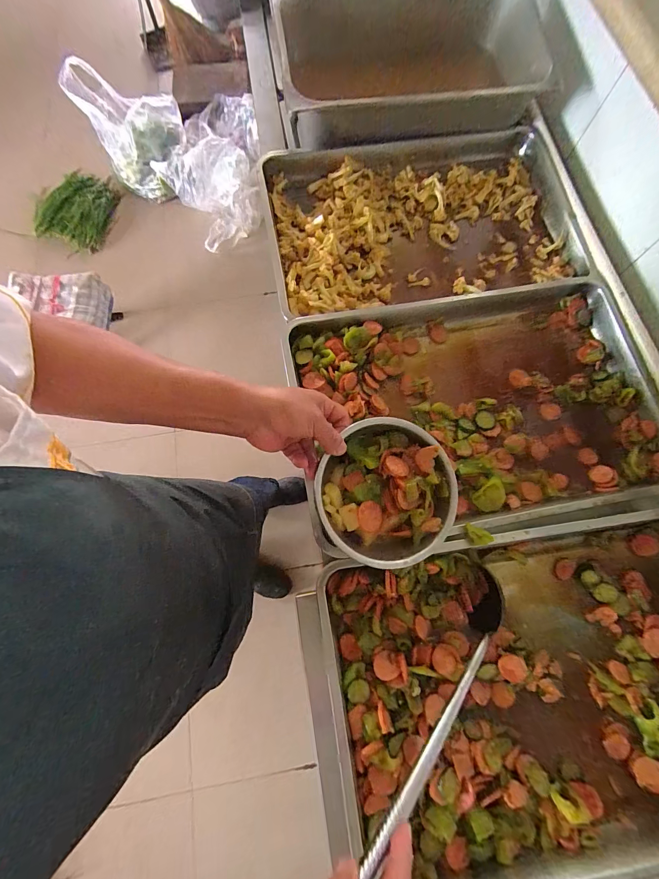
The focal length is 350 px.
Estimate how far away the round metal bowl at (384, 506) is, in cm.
43.3
